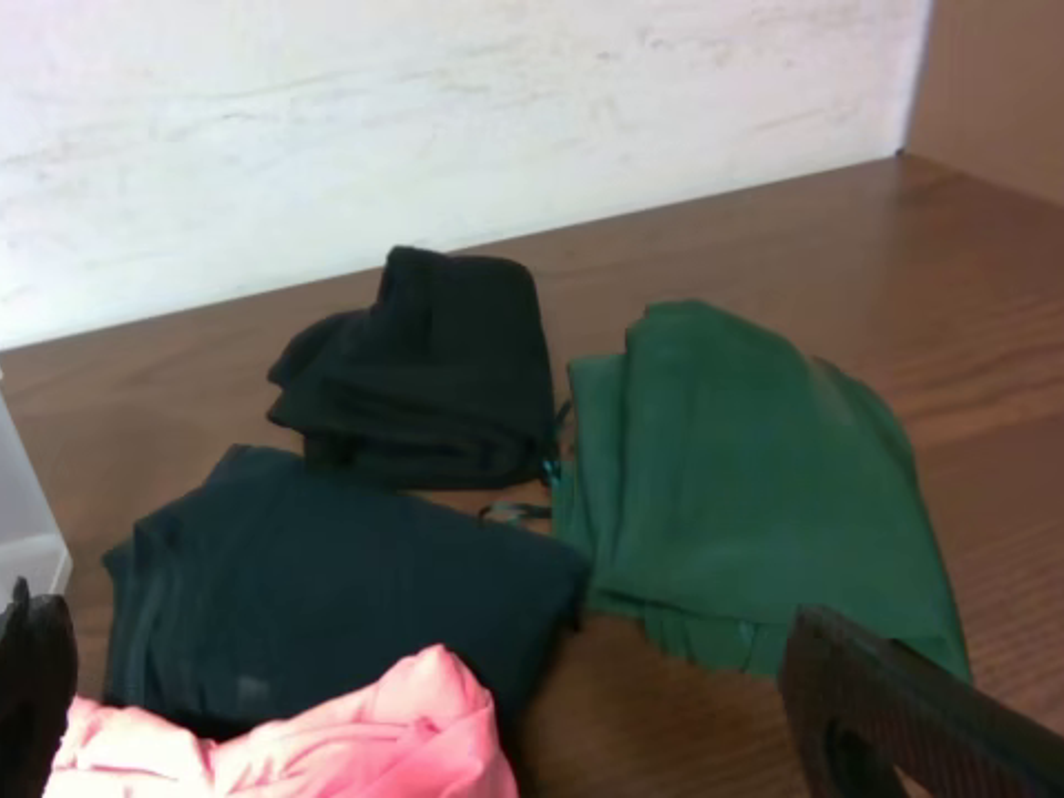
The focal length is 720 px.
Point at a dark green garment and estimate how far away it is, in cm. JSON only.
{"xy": [739, 510], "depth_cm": 26.2}
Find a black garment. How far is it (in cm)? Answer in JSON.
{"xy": [415, 375], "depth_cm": 35.7}
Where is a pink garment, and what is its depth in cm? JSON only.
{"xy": [400, 739], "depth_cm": 20.7}
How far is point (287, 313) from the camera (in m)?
0.572
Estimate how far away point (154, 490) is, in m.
0.410
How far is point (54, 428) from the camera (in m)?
0.485
